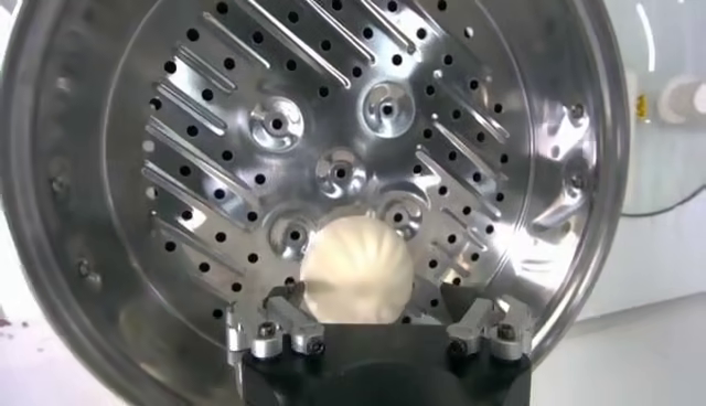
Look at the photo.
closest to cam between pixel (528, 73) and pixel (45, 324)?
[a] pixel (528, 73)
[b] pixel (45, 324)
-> a
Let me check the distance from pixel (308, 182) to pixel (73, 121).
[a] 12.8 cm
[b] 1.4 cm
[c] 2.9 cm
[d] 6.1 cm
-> a
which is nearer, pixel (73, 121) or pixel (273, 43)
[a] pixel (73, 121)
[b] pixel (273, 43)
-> a
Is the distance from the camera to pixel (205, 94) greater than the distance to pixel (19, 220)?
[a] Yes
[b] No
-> a
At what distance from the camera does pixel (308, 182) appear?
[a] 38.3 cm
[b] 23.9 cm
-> b
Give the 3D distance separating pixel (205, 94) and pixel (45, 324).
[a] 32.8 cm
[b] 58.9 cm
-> a
